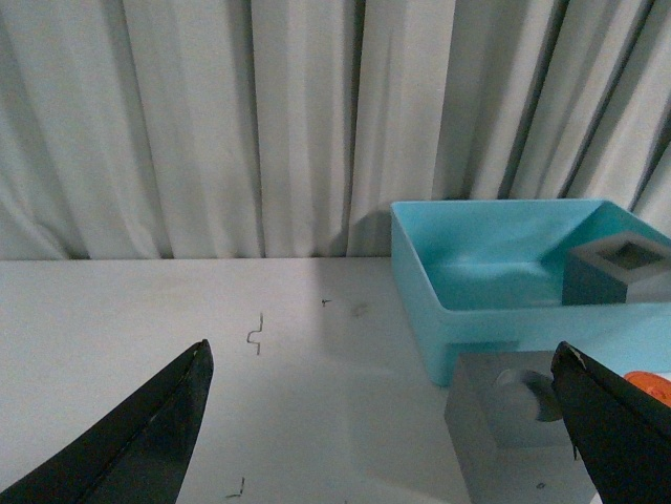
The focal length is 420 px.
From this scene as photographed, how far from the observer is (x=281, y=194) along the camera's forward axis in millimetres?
554

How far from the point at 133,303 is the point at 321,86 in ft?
1.155

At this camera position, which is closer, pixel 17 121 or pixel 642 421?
pixel 642 421

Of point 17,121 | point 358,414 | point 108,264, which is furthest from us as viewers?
point 108,264

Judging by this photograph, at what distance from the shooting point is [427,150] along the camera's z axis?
53.1cm

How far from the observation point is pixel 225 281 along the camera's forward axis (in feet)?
1.862

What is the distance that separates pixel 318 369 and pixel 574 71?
44.7 centimetres

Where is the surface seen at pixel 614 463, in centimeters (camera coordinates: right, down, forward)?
(5.4, 4.0, 8.0)

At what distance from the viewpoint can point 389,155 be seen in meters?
0.524

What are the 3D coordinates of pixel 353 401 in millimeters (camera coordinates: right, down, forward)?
(18, 138, 404)

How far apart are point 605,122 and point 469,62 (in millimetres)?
203

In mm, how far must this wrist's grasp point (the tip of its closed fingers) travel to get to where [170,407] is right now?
47

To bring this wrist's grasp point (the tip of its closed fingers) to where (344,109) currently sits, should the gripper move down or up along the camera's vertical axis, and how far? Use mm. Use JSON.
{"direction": "up", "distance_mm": 199}

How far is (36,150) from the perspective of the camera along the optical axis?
0.521 metres

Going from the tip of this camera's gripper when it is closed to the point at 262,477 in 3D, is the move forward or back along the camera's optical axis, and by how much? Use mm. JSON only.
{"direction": "forward", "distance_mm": 237}

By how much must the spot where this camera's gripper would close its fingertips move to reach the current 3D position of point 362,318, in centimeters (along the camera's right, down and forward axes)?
(2.4, 5.2, 40.6)

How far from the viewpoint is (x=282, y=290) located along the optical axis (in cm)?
55.3

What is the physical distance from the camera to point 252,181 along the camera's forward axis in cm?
55.2

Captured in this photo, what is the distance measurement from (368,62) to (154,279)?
391 millimetres

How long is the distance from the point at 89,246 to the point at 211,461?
1.278ft

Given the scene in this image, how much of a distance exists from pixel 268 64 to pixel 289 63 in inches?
0.91

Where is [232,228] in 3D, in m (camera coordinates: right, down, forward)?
(-0.145, -0.042, 0.591)

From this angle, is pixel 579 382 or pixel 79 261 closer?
pixel 579 382

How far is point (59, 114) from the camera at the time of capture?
481mm

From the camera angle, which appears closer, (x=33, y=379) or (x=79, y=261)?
(x=33, y=379)

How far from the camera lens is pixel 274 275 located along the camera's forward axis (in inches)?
22.89

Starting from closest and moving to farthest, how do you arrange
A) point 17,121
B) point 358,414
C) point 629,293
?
point 358,414 → point 629,293 → point 17,121
